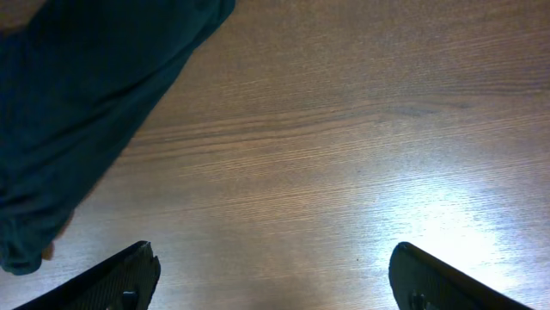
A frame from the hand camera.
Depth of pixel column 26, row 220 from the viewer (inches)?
14.3 inches

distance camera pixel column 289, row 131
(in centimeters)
32.6 centimeters

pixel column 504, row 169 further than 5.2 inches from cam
yes

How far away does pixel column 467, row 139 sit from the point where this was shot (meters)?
0.315 meters

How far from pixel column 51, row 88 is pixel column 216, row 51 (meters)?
0.205 meters

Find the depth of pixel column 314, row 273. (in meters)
0.356 meters

